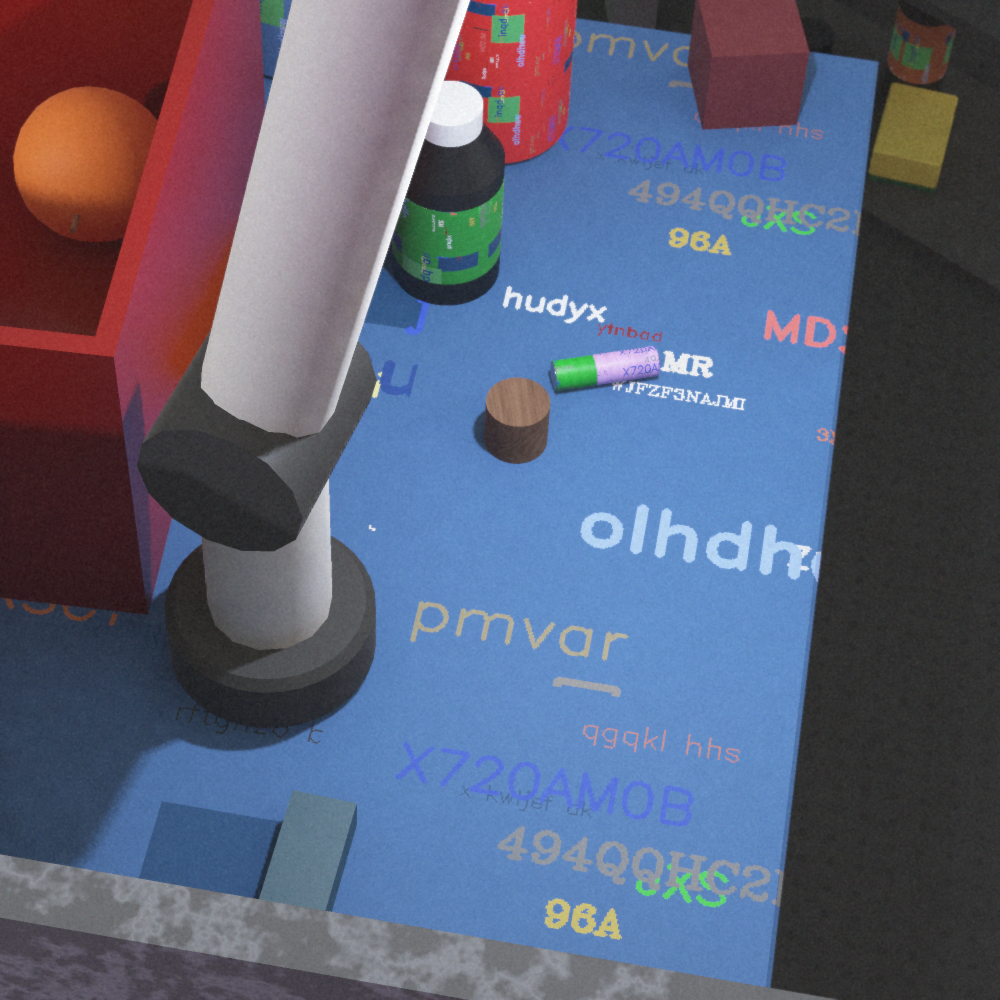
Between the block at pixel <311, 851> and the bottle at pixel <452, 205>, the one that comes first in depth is the block.
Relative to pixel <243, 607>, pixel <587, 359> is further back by 0.15 m.
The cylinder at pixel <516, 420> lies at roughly 1.12 m from the camera.
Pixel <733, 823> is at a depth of 1.02 m.
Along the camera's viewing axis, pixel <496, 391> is 1.13 m out.
